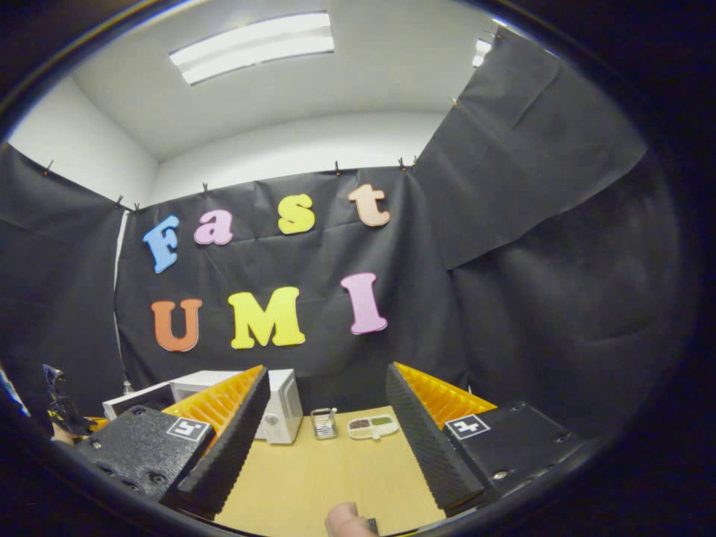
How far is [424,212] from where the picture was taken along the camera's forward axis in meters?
1.21

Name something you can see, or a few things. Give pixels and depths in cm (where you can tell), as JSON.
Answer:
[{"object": "white food tray", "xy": [373, 426], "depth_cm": 65.2}, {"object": "small clear container", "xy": [324, 422]}]

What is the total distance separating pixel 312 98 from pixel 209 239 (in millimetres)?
1778

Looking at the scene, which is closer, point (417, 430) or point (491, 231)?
point (417, 430)

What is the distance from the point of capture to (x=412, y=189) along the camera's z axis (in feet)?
4.14

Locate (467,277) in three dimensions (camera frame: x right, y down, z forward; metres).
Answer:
(0.483, 0.040, 0.975)

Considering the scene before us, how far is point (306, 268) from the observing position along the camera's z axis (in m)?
1.10

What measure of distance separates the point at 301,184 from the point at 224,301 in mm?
822

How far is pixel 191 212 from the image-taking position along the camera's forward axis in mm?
1084

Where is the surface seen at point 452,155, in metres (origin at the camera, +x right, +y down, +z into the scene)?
(0.458, -0.581, 0.929)

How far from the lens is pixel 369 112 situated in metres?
1.93

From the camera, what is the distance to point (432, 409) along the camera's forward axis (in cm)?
9.7

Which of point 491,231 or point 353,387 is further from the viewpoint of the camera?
point 353,387

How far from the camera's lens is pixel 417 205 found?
1226 mm

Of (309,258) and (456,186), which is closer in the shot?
(456,186)

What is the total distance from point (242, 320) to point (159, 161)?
229.3cm

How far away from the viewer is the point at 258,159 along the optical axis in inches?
63.26

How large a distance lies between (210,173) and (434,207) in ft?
5.59
